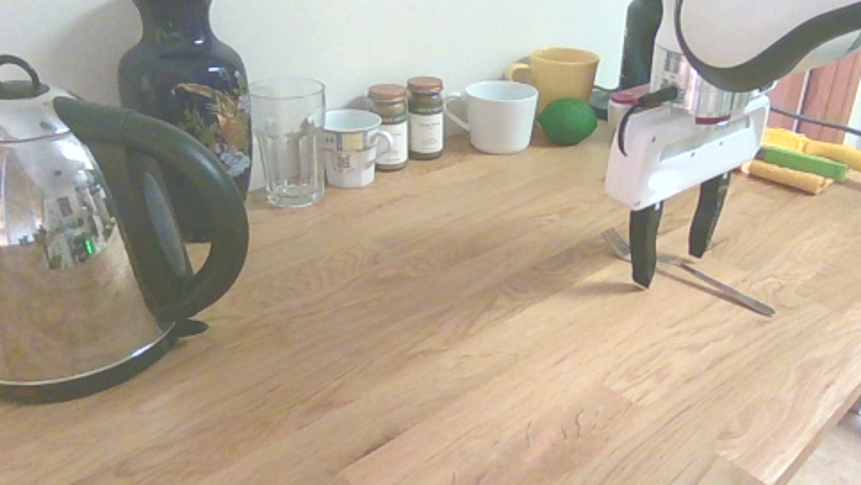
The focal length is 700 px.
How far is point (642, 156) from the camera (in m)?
0.566
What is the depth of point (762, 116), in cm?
66.9
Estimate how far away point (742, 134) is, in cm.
66.3
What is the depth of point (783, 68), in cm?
43.9
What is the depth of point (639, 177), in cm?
57.3
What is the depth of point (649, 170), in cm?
57.9
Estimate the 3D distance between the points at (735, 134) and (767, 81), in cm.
20.9
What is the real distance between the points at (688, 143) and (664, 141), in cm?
3.9
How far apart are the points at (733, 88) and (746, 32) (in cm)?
4.8
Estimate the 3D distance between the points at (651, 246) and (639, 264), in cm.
3.0
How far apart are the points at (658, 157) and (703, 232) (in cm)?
15.9
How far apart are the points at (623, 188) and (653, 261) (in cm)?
10.3
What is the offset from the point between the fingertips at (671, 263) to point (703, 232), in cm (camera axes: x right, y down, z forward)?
3.5, -3.0, 0.9
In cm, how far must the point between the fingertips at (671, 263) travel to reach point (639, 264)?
5.3
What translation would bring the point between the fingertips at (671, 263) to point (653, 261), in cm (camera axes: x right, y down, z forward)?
-2.8, -0.6, -4.7
